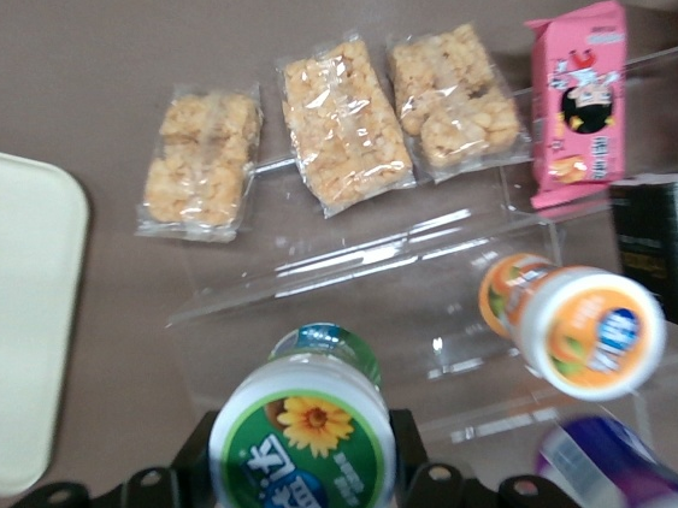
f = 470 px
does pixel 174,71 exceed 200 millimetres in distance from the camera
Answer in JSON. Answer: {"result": true}
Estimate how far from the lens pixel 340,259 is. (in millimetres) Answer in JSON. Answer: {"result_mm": 355}
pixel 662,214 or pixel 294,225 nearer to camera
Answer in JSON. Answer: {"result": "pixel 662,214"}
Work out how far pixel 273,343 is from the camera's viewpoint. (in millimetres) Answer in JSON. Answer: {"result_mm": 363}
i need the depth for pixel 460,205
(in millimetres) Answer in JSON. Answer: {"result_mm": 351}
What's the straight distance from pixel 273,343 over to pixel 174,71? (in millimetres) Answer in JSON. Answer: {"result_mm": 217}
